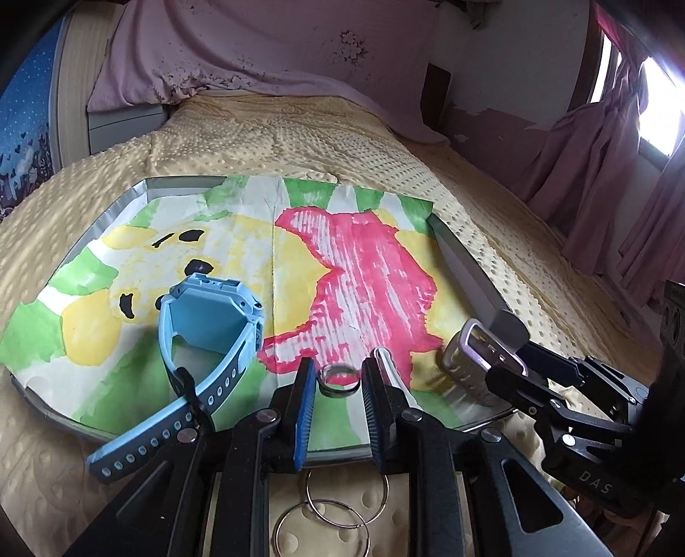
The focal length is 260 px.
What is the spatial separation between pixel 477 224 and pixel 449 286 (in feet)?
1.41

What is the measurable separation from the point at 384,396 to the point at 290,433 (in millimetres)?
36

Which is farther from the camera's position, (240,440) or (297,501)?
(297,501)

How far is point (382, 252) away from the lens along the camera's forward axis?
0.26 metres

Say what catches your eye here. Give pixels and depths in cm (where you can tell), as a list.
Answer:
- blue watch (210, 326): 12.2 cm
- small silver ring (339, 380)
- pink sheet (266, 47)
- metal tray (467, 274): 24.6 cm

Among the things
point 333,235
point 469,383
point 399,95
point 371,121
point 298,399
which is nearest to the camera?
point 298,399

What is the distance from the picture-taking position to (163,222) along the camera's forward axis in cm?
20.8

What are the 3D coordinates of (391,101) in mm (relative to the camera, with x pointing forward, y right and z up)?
(1136, 290, 1084)

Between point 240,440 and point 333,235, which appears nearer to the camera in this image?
point 240,440

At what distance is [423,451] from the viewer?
0.06 m

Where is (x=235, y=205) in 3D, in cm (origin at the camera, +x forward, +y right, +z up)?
(24.4, -10.5, 9.6)

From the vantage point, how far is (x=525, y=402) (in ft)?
0.38

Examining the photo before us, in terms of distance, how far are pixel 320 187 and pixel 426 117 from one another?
4.883 feet

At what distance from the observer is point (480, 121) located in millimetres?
1026

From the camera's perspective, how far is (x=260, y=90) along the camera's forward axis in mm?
779

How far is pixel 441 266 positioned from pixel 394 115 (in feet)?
3.98

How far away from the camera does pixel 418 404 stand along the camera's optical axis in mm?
149

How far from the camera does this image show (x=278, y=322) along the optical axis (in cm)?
16.8
